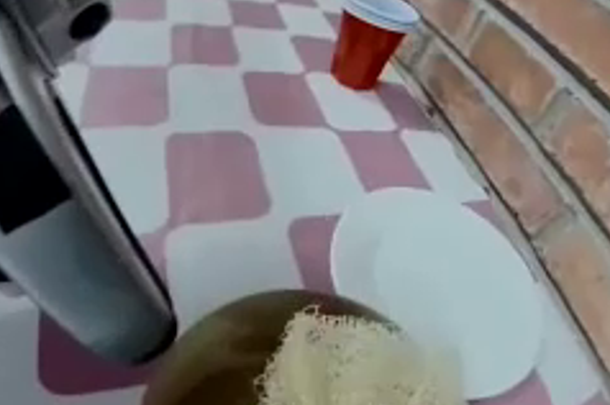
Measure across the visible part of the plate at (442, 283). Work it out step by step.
True size ≈ 16.3 cm
Edges: (350, 205), (539, 359)
Apparent size = √((539 - 350)² + (359 - 205)²) = 244 px
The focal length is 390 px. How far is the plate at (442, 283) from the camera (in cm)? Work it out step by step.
Distance = focal length · true size / apparent size = 390 · 16.3 / 244 = 26.1 cm
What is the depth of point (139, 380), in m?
0.165
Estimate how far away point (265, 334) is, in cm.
15.6
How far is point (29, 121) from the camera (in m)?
0.078
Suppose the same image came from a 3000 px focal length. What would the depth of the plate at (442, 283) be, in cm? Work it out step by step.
Distance = focal length · true size / apparent size = 3000 · 16.3 / 244 = 200.4 cm
